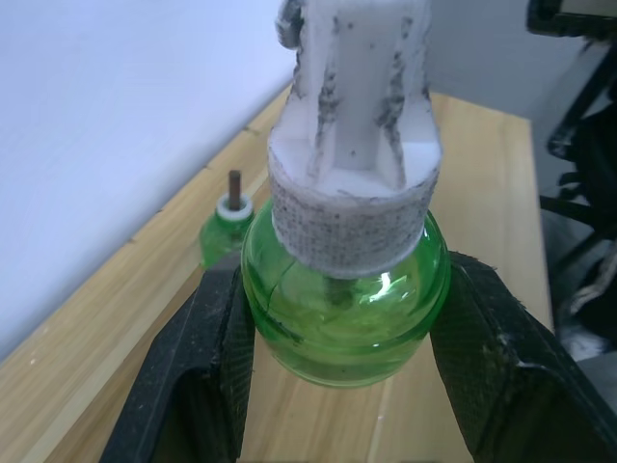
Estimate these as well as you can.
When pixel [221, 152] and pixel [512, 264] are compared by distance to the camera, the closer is pixel [512, 264].
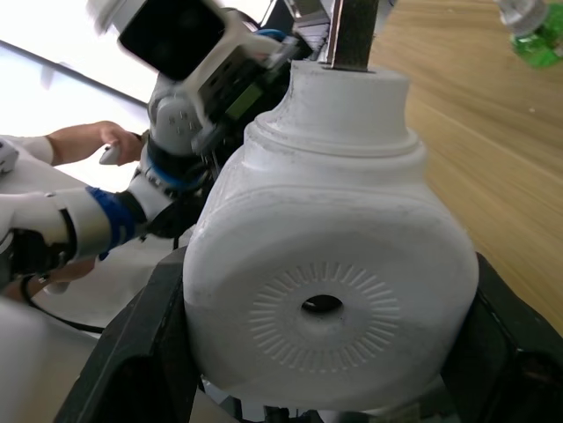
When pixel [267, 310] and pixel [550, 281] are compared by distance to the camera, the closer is pixel [267, 310].
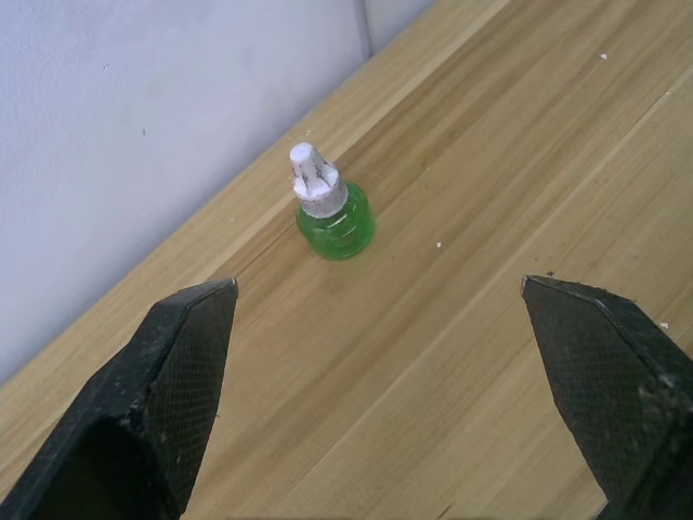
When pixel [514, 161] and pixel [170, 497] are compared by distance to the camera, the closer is pixel [170, 497].
